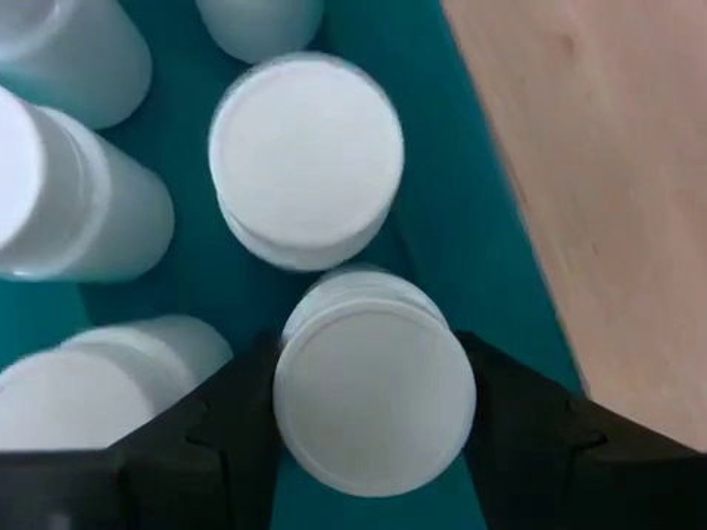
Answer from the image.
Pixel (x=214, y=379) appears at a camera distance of 3.1in.
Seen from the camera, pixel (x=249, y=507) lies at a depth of 2.8in.
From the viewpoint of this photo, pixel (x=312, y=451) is 3.2in away.
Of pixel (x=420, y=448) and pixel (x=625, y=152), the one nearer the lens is pixel (x=420, y=448).
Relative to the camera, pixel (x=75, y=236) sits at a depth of 3.9in.
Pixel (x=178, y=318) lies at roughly 5.7in from the camera.
